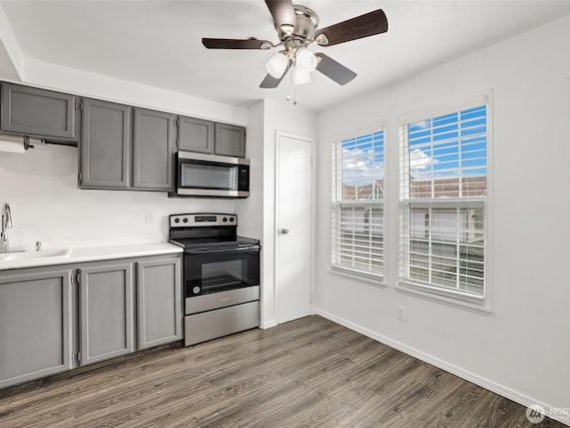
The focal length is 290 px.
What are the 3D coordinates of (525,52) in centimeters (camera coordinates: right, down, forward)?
(160, -107, 187)

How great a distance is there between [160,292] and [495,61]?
127 inches

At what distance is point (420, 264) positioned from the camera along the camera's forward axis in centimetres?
251

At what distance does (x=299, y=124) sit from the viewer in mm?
3417

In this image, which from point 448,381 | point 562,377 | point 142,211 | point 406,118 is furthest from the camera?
point 142,211

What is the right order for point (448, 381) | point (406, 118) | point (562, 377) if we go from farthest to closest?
point (406, 118) > point (448, 381) > point (562, 377)

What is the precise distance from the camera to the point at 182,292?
2.77 metres

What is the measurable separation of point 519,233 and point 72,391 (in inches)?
130

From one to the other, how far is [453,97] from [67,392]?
3.60 m

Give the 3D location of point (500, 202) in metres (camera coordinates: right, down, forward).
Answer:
(1.52, -0.08, 2.00)

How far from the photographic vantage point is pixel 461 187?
87.4 inches

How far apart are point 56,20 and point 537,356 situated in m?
3.74

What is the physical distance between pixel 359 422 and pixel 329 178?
92.6 inches

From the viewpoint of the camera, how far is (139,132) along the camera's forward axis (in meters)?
2.82

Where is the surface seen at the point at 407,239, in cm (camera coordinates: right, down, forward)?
(111, 23, 261)

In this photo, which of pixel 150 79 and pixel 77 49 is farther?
pixel 150 79

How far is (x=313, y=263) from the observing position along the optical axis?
357cm

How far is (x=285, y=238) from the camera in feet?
10.9

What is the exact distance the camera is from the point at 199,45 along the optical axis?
7.07 feet

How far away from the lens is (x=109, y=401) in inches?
80.0

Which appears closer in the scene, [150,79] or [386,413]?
[386,413]

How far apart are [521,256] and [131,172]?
320 cm
